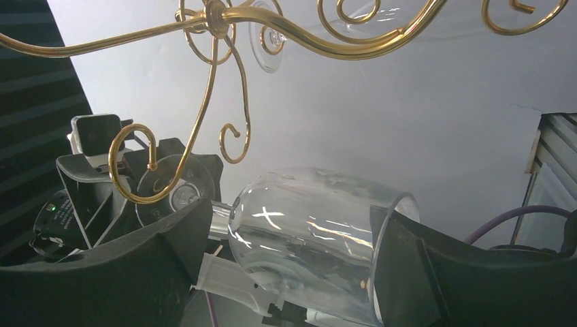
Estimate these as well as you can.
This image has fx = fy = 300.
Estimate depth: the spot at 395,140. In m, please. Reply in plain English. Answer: The spot at 395,140 is at a depth of 0.513m.
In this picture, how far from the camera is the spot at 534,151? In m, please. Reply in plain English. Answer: The z-distance from the camera to the spot at 534,151 is 0.448m.
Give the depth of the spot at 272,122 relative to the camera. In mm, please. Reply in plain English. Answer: In this image, the depth of the spot at 272,122 is roughly 581mm.
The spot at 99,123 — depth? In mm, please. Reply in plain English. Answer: The range from the camera to the spot at 99,123 is 303mm.
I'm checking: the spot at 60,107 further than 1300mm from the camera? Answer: yes
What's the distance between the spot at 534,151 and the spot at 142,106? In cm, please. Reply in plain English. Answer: Measured point to point, the spot at 534,151 and the spot at 142,106 are 76.9cm apart.
